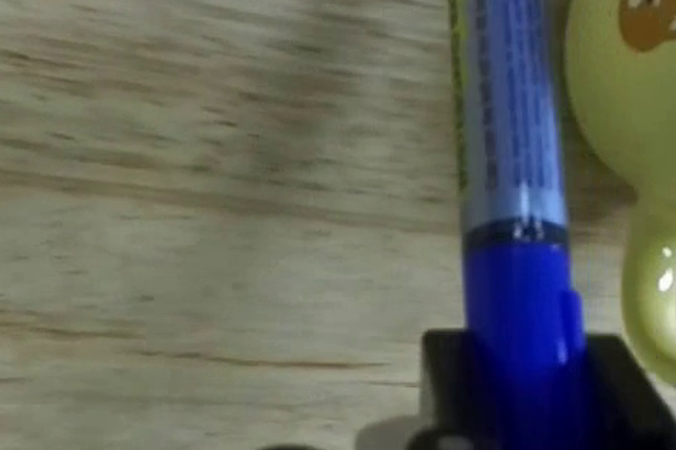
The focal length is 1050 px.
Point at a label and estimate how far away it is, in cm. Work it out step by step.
Position in the image: (504, 106)
Endpoints: (451, 38), (547, 30)
Size in pixels = √((547 − 451)² + (38 − 30)²) = 96 px
Actual size ≈ 1.7 cm
Depth = focal length × actual size / size in pixels = 1050 × 1.7 / 96 = 18.6 cm
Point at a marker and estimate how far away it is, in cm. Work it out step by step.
Position in the image: (524, 312)
Endpoints: (458, 145), (557, 135)
Size in pixels = √((557 − 458)² + (145 − 135)²) = 100 px
Actual size ≈ 1.7 cm
Depth = focal length × actual size / size in pixels = 1050 × 1.7 / 100 = 17.9 cm
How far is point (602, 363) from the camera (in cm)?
15.6
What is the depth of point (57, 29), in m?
0.23
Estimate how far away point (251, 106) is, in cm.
24.5
